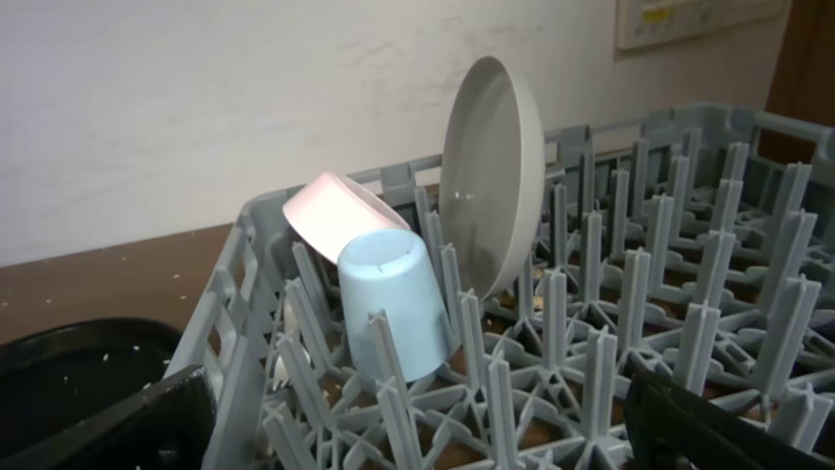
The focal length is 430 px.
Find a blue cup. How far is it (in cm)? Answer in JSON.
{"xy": [386, 274], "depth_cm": 25.2}
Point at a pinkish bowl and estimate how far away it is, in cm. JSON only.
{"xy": [334, 210], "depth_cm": 33.2}
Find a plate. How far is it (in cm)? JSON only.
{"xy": [493, 148], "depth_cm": 33.0}
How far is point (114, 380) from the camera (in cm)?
36.4
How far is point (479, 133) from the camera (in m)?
0.35
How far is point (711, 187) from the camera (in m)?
0.46
